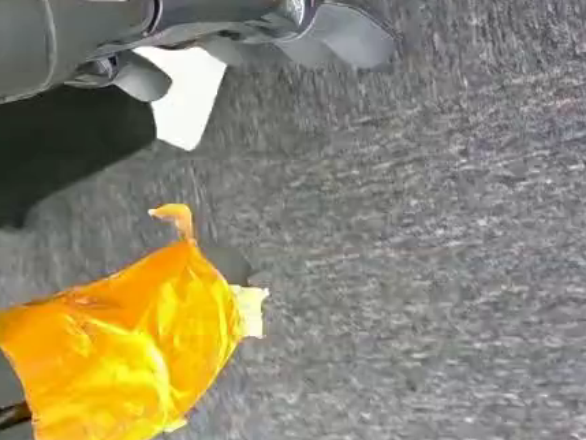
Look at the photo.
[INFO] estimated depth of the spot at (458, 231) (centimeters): 62.2
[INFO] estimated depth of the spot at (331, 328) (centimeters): 69.2
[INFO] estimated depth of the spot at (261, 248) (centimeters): 73.0
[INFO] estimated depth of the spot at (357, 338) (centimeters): 67.7
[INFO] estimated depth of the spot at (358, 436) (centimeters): 67.9
